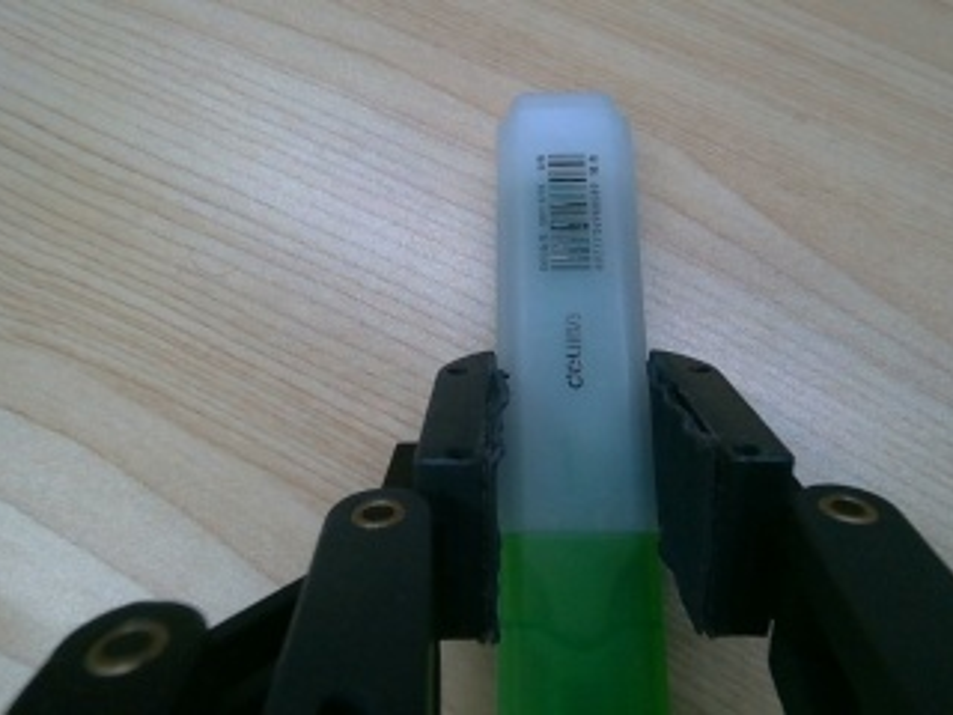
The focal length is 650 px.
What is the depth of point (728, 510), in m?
0.069
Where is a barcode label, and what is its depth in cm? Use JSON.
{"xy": [567, 189], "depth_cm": 11.3}
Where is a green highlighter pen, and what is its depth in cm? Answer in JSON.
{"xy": [582, 665], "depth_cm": 7.3}
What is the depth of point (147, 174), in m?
0.133
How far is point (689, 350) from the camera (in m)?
0.121
